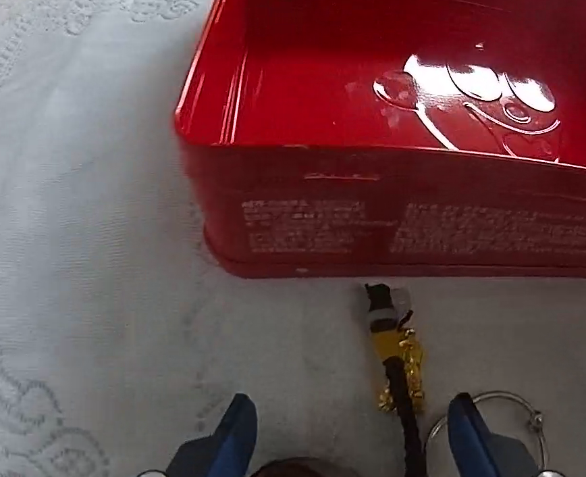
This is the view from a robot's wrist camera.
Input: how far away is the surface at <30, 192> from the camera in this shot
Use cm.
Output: around 17.4 cm
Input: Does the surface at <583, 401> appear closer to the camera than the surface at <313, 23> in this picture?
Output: yes
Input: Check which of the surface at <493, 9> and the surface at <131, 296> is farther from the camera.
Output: the surface at <493, 9>
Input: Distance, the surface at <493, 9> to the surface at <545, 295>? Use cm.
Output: around 22.5 cm
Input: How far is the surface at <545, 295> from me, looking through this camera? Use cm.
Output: around 14.3 cm
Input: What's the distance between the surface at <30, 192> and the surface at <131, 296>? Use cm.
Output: around 8.8 cm
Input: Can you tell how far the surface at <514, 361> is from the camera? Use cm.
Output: around 13.0 cm
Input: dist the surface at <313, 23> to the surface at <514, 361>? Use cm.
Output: around 21.4 cm
